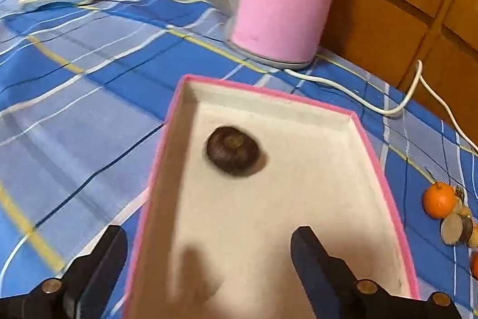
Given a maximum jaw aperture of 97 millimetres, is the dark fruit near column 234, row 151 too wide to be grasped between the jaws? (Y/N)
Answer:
N
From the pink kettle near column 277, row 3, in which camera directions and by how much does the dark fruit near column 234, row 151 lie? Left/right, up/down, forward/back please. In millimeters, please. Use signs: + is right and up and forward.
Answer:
[-68, -189, -96]
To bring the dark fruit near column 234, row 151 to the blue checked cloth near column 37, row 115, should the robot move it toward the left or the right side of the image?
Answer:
left
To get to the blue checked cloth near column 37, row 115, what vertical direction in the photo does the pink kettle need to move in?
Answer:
down
